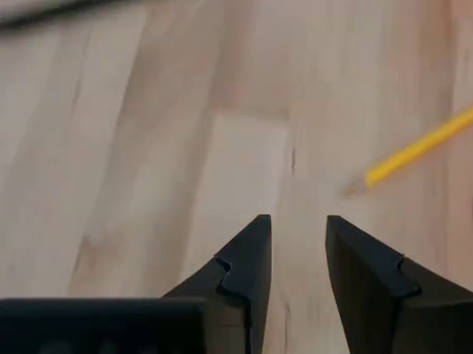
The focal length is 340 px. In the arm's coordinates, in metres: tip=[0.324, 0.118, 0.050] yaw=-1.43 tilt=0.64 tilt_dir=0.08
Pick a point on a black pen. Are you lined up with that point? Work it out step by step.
Black pen: pixel (68, 7)
Going straight down, the gripper lands at: (286, 242)
Offset right in the image ≈ -0.125 m
Offset up in the image ≈ 0.132 m
Image right, in the arm's axes = (cos(yaw), sin(yaw)) = (cos(-1.43), sin(-1.43)) = (0.140, -0.990)
Image up, in the arm's axes = (-sin(yaw), cos(yaw)) = (0.990, 0.140)
Move = offset right × image right + offset up × image up = -0.125 × (0.140, -0.990) + 0.132 × (0.990, 0.140) = (0.113, 0.142) m
Target = tip + move = (0.324, 0.118) + (0.113, 0.142) = (0.437, 0.260) m
Distance to move = √(0.113² + 0.142²) = 0.181 m
Lined up (within 0.02 m)? 0.181 ≥ 0.02, so no
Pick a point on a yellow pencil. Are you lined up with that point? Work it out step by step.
Yellow pencil: pixel (469, 114)
Going straight down, the gripper lands at: (286, 242)
Offset right in the image ≈ 0.105 m
Offset up in the image ≈ 0.072 m
Image right, in the arm's axes = (cos(yaw), sin(yaw)) = (cos(-1.43), sin(-1.43)) = (0.140, -0.990)
Image up, in the arm's axes = (-sin(yaw), cos(yaw)) = (0.990, 0.140)
Move = offset right × image right + offset up × image up = 0.105 × (0.140, -0.990) + 0.072 × (0.990, 0.140) = (0.086, -0.094) m
Target = tip + move = (0.324, 0.118) + (0.086, -0.094) = (0.410, 0.024) m
Distance to move = √(0.086² + (-0.094)²) = 0.127 m
Lined up (within 0.02 m)? 0.127 ≥ 0.02, so no
